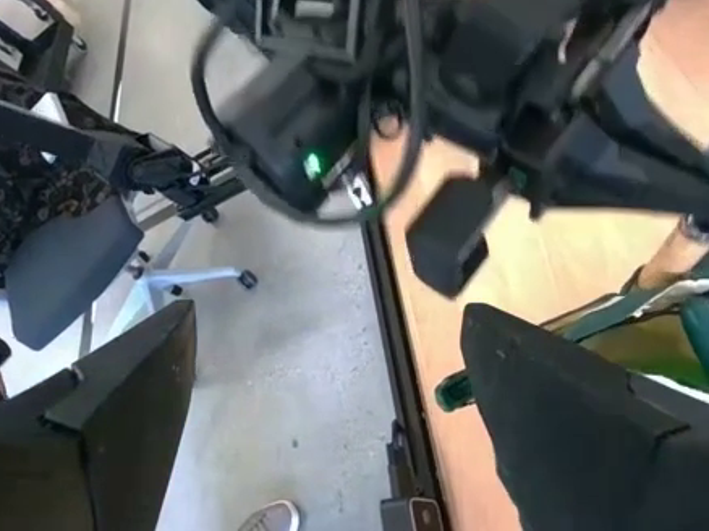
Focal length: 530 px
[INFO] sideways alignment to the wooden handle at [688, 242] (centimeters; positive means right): 17.7
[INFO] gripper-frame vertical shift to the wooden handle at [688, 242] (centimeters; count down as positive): 3.2
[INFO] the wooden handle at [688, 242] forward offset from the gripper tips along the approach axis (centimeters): 13.1
